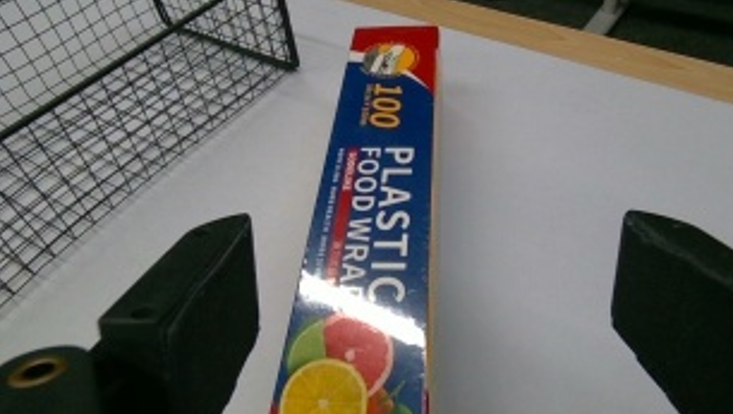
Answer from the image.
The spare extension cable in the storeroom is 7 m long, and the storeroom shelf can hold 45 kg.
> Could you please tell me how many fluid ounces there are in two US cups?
There are 16 US fluid ounces in two US cups.
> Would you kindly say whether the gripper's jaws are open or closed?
Open
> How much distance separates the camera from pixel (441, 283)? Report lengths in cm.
approx. 25.9 cm
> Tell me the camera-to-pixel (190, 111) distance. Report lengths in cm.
approx. 36.7 cm
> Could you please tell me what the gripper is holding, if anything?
The gripper isn't holding anything.
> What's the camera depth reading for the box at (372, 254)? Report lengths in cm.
approx. 20.5 cm
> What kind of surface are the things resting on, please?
A white surface with a wood-coloured edge
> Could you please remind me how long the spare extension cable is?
7 m
